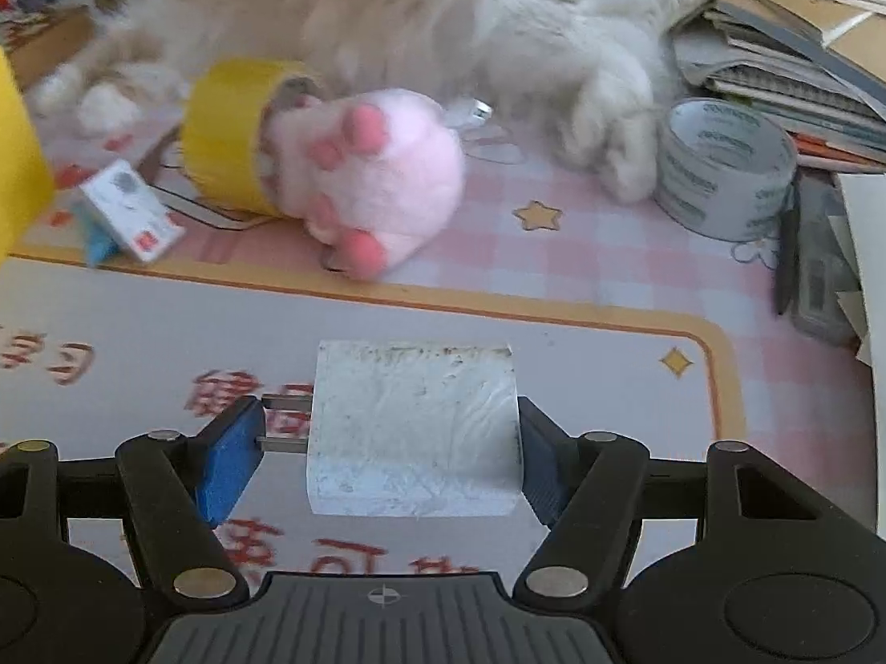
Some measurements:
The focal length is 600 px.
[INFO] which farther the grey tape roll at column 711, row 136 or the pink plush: grey tape roll
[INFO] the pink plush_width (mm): 90
